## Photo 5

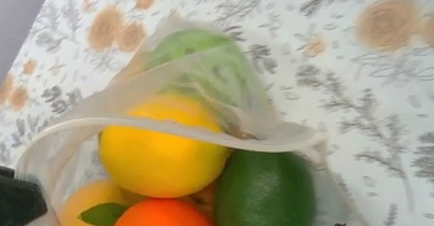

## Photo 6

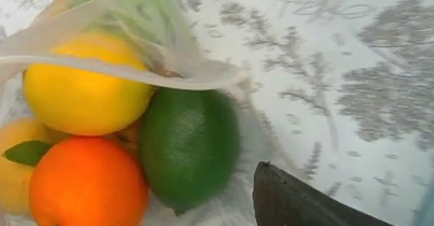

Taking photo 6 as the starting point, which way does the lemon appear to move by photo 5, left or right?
Right.
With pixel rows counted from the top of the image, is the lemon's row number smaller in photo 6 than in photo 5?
Yes.
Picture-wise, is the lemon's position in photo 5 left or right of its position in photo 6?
Right.
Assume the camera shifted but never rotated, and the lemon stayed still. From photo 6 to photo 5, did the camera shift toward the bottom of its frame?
No.
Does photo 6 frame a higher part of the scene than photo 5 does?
No.
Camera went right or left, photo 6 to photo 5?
Left.
